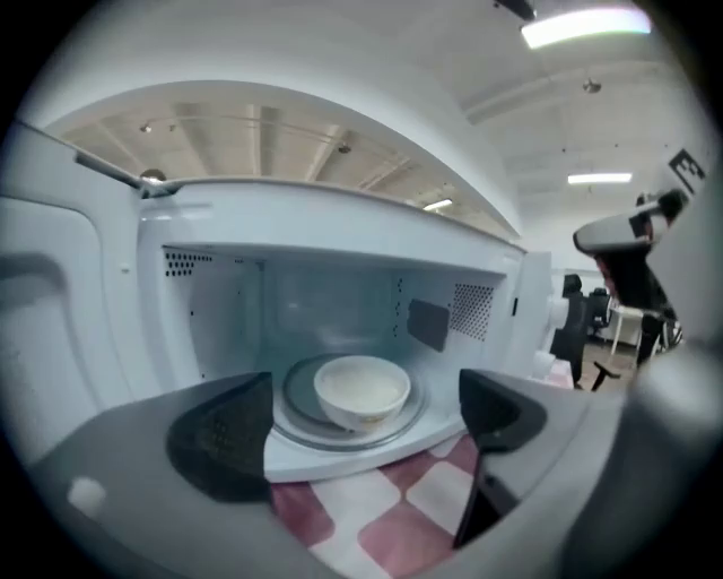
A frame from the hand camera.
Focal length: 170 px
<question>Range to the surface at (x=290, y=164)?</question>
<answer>3.48 m</answer>
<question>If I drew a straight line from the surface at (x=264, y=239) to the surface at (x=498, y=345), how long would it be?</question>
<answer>0.26 m</answer>
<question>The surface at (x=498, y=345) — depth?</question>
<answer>0.18 m</answer>
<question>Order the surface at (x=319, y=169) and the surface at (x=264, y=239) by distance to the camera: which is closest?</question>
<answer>the surface at (x=264, y=239)</answer>
